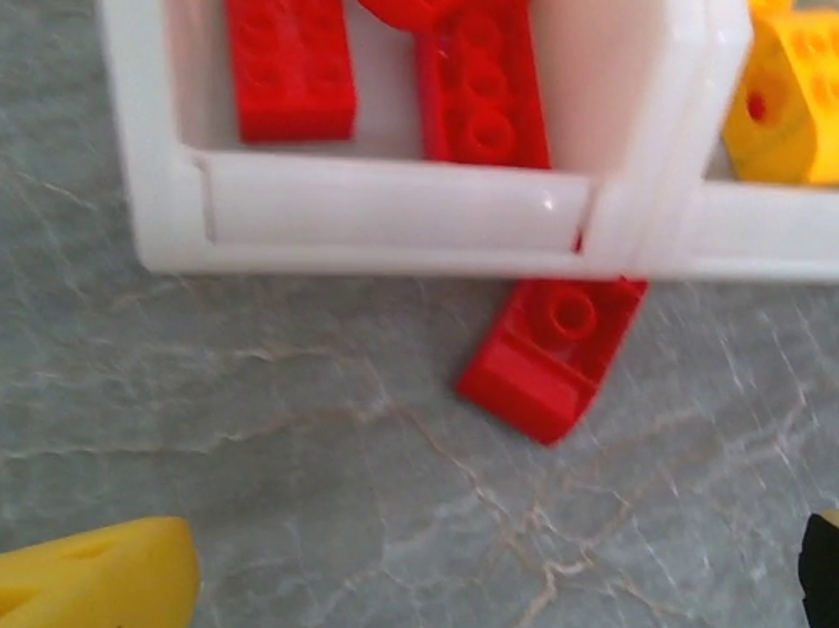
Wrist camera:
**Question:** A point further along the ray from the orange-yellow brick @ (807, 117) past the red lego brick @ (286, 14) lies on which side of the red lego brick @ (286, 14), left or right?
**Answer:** Left

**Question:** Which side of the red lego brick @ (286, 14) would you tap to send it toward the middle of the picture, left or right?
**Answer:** Left

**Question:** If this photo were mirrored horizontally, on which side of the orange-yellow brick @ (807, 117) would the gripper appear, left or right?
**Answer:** Right

